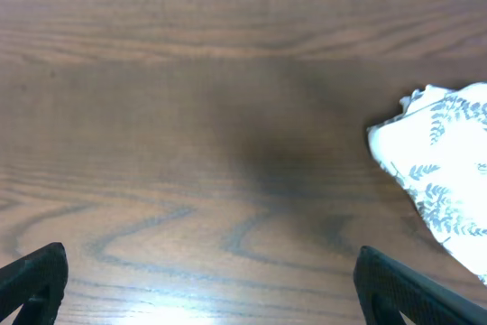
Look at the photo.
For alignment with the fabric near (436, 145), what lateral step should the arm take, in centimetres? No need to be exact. 20 centimetres to the right.
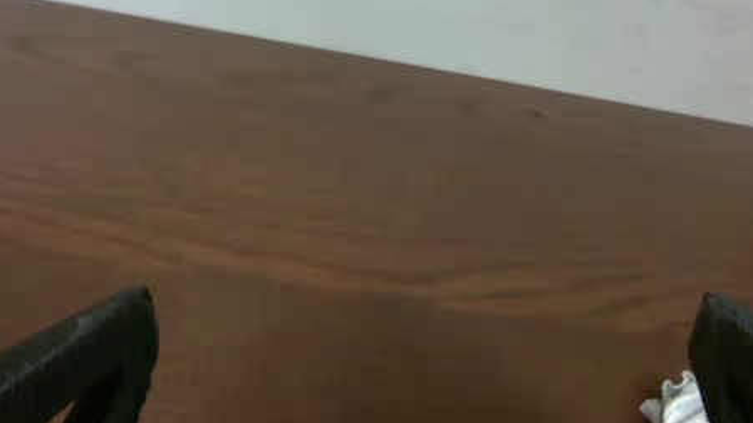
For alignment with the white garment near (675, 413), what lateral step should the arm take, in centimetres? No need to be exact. 11 centimetres to the right.
